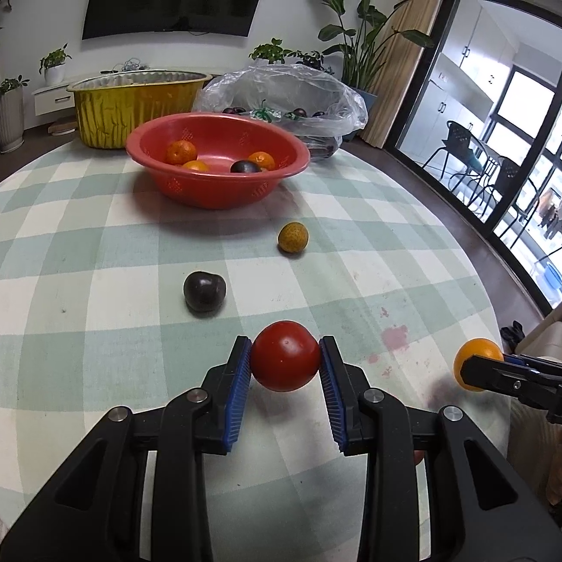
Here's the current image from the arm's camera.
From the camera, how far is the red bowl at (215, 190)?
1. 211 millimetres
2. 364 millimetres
1. 211 millimetres
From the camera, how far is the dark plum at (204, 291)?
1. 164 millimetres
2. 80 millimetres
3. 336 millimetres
1. 164 millimetres
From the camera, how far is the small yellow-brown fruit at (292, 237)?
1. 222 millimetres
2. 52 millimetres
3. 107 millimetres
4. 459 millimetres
1. 222 millimetres
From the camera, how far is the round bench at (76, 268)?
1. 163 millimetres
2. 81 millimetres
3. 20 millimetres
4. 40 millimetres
1. 163 millimetres
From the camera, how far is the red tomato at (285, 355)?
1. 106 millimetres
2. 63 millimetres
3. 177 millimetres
1. 106 millimetres
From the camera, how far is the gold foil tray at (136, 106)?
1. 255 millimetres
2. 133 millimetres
1. 255 millimetres
